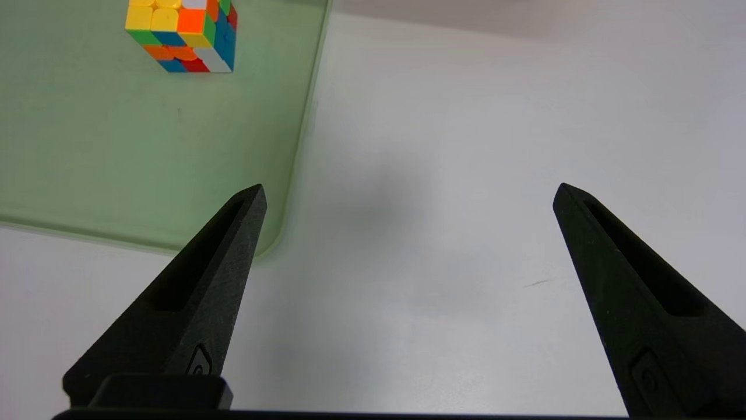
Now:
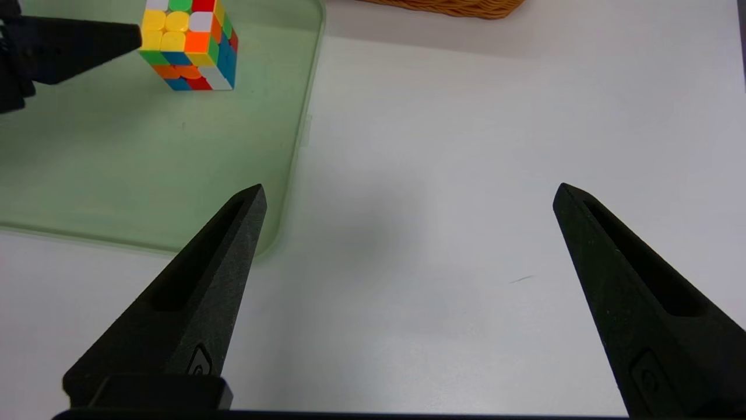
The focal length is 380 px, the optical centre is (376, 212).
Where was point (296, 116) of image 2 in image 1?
[300, 102]
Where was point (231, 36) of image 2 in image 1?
[229, 12]
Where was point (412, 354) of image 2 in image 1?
[420, 355]
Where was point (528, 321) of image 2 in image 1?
[540, 323]
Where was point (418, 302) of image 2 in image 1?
[427, 302]
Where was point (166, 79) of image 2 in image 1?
[159, 60]
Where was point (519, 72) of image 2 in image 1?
[539, 57]
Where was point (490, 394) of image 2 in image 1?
[498, 396]
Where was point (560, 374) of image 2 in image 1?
[570, 377]
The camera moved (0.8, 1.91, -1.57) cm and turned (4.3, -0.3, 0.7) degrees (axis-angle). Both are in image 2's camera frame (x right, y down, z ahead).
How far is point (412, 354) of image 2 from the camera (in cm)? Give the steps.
In image 1: (420, 355)
Lens distortion: small
Without the rotation = (420, 355) rotated by (-4.3, 0.3, -0.7) degrees = (425, 388)
Disparity in y = 388 - 354 = 34 px
Pixels from centre = 388 - 212 = 176 px
Depth = (focal length × move down - pixels from centre × move ahead) / disparity = (380 × 1.91 - 176 × (-1.57)) / 34 = (725.8 - (-276.32)) / 34 = 1002.12 / 34 = 29.5 cm
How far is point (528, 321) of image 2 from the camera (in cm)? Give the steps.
In image 1: (540, 323)
Lens distortion: small
Without the rotation = (540, 323) rotated by (-4.3, 0.3, -0.7) degrees = (548, 353)
Disparity in y = 353 - 321 = 32 px
Pixels from centre = 353 - 212 = 141 px
Depth = (focal length × move down - pixels from centre × move ahead) / disparity = (380 × 1.91 - 141 × (-1.57)) / 32 = (725.8 - (-221.37)) / 32 = 947.17 / 32 = 29.6 cm
